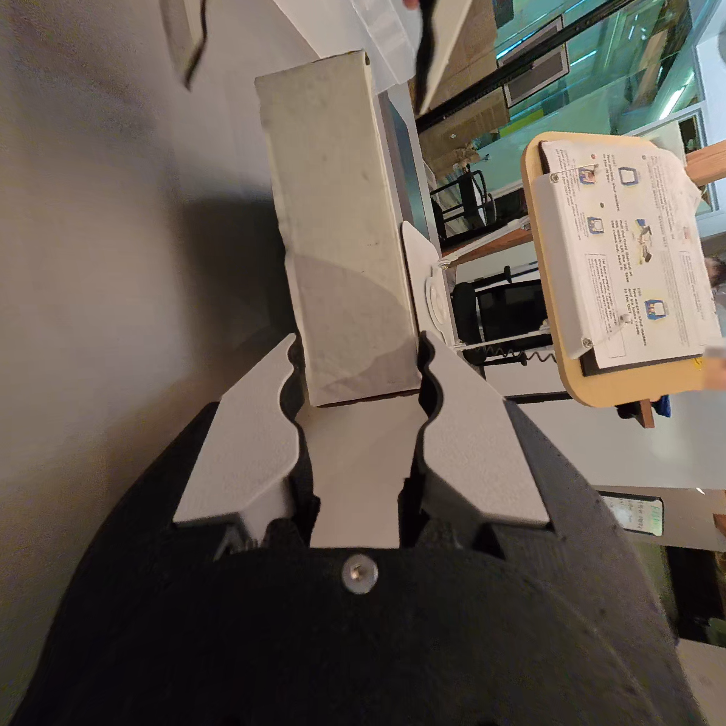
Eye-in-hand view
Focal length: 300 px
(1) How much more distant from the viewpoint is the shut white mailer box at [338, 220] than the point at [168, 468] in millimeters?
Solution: 64 mm
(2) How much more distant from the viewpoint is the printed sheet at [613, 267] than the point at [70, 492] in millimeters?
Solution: 277 mm
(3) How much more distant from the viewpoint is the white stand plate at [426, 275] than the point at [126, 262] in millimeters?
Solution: 336 mm
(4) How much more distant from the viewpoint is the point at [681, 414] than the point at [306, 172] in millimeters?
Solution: 3256 mm
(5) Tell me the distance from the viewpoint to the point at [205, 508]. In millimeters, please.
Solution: 62 mm
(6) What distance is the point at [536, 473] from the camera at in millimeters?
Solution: 70 mm
